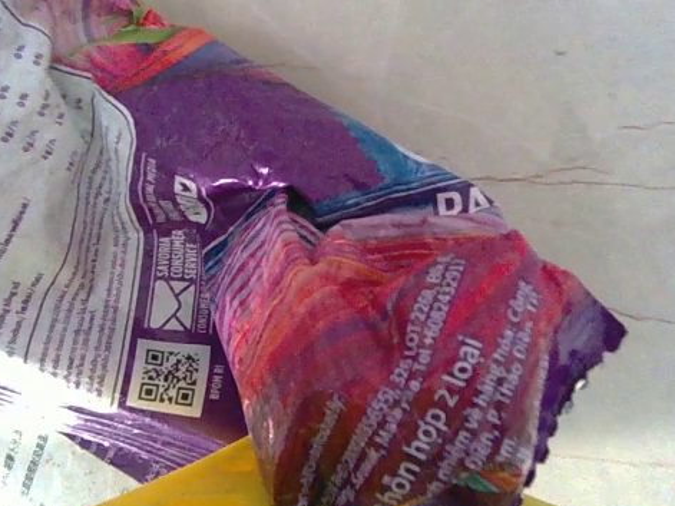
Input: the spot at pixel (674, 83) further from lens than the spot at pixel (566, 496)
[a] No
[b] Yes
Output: [a] No
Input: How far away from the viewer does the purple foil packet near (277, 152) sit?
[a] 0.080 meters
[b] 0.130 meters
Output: [a] 0.080 meters
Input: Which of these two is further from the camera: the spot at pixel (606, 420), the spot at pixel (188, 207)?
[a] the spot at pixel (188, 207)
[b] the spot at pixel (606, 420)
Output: [b] the spot at pixel (606, 420)
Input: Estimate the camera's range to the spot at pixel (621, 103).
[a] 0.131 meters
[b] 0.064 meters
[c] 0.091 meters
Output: [c] 0.091 meters
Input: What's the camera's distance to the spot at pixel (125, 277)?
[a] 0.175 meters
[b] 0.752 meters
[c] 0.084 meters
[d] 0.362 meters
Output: [c] 0.084 meters
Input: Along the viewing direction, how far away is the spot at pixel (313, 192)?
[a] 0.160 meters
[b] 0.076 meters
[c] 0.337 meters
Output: [b] 0.076 meters
